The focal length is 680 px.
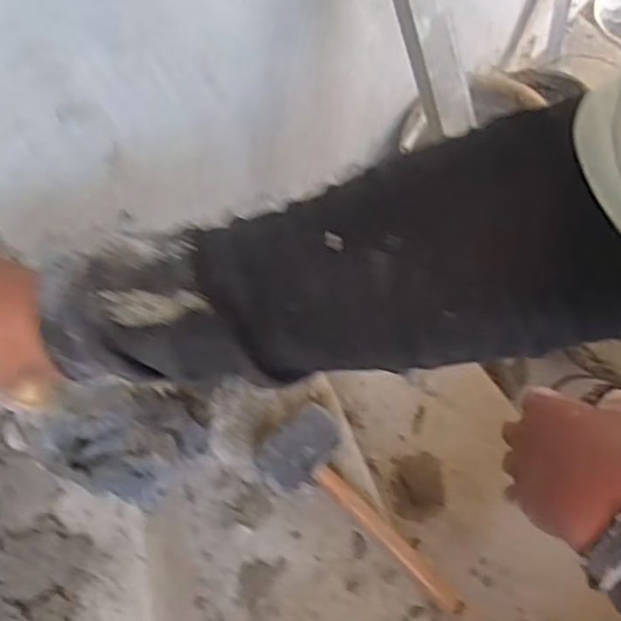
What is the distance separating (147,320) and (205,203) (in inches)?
21.18

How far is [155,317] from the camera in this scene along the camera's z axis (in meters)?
0.282

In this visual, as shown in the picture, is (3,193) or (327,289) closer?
(327,289)

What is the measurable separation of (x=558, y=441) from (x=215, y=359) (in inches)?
9.43

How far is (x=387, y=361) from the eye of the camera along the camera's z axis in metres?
0.306

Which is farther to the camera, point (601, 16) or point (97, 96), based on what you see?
point (601, 16)

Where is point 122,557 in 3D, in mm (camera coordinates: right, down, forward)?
(-174, 229, 627)

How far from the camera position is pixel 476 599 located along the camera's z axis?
94.3cm

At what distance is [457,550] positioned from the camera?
3.152ft

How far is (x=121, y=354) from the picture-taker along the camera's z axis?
0.291m

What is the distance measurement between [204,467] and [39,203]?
391 millimetres

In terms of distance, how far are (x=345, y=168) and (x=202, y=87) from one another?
18.50 inches

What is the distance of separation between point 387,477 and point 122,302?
0.778 m

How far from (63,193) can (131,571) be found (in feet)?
1.137

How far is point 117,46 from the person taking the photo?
50.5cm

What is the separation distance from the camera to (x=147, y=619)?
2.014ft

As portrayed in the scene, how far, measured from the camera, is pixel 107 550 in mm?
627

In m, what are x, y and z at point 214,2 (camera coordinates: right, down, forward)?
(-0.079, -0.254, 0.557)

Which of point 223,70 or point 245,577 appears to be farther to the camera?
point 245,577

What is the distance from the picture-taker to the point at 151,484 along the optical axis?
64.9 centimetres

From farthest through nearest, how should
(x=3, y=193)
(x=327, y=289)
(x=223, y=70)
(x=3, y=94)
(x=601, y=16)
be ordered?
(x=601, y=16), (x=223, y=70), (x=3, y=193), (x=3, y=94), (x=327, y=289)

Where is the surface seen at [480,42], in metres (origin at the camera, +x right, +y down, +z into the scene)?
(0.334, -0.527, 1.331)

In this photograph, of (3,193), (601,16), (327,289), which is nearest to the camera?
(327,289)
